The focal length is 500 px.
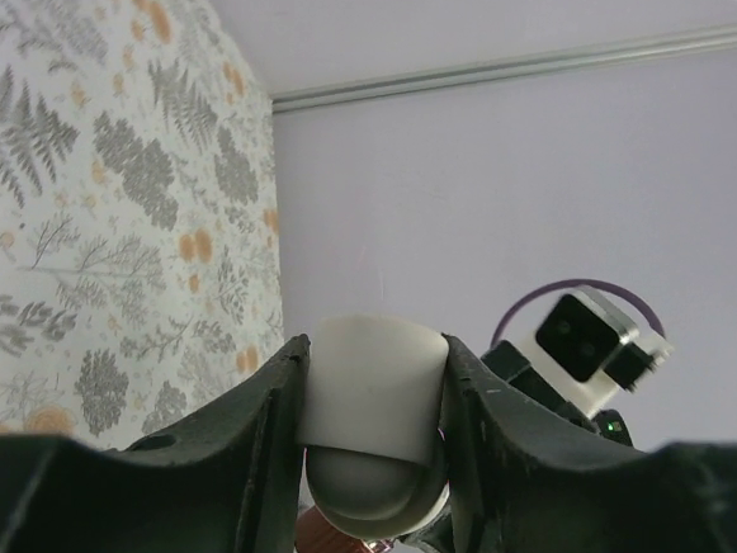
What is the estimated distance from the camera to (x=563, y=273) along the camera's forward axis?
32.75 inches

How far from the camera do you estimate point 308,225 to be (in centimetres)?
90.7

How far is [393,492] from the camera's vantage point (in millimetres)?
114

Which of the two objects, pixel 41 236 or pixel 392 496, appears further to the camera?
pixel 41 236

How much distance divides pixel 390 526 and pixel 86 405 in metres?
0.319

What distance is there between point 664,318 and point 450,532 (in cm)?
73.0

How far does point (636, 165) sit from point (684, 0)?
0.256m

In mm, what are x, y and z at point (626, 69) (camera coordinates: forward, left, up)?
(872, -459, 370)

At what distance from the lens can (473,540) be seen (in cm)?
10.0

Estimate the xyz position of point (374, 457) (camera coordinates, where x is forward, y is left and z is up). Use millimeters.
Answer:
(115, -2, -42)

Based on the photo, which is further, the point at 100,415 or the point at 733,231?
the point at 733,231

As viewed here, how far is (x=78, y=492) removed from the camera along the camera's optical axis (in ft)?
0.134

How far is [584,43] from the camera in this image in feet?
2.822

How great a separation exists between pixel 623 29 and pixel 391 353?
0.933 metres

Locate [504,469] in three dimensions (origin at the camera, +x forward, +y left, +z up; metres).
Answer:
(0.077, -0.021, -0.031)

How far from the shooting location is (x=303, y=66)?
2.785ft

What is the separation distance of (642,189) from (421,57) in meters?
0.441

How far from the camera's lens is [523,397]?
100mm

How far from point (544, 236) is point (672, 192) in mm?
228

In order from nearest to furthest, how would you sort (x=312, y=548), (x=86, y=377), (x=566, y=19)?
1. (x=312, y=548)
2. (x=86, y=377)
3. (x=566, y=19)

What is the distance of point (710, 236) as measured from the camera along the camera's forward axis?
80.6cm

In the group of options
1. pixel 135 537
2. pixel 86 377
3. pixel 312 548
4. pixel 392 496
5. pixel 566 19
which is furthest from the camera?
pixel 566 19
